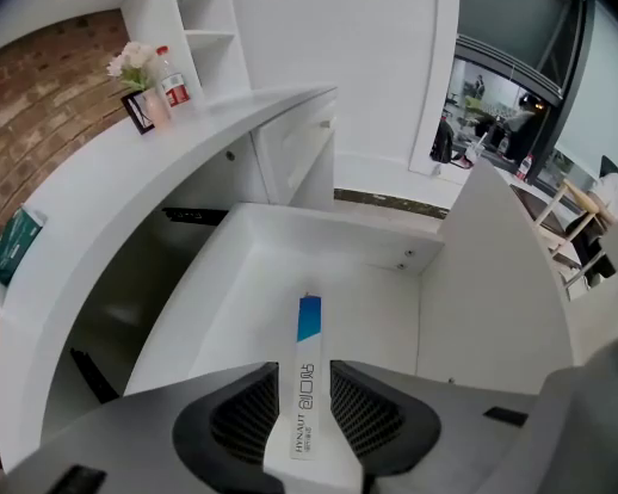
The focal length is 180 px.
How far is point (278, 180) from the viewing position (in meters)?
0.269

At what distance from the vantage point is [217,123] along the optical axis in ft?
0.560

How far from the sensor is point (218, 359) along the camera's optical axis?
0.643ft

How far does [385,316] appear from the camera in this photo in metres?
0.226

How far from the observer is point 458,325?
13.9cm

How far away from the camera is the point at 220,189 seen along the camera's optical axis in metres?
0.279

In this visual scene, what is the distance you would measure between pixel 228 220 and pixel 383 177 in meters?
1.052

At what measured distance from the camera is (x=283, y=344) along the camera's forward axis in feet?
0.687

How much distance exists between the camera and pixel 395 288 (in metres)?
0.251

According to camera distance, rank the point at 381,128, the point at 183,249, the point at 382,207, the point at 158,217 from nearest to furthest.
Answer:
1. the point at 158,217
2. the point at 183,249
3. the point at 381,128
4. the point at 382,207

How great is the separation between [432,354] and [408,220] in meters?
1.117

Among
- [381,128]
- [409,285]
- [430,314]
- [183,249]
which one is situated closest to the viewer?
[430,314]

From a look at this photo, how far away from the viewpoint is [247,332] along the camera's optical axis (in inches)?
8.68

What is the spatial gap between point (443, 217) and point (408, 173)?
1.334ft

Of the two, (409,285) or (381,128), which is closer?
(409,285)

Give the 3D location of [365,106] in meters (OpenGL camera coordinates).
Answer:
(0.288, 0.721, -0.790)

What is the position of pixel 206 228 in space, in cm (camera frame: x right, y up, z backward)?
(-22.0, 4.4, -35.9)

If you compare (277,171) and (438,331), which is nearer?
(438,331)

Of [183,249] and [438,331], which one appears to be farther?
[183,249]

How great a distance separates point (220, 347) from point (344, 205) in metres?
1.169

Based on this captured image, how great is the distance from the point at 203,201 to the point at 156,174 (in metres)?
0.240

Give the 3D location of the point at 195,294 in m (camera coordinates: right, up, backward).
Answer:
(-0.143, -0.057, -0.196)

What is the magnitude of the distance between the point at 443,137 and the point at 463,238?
944 millimetres
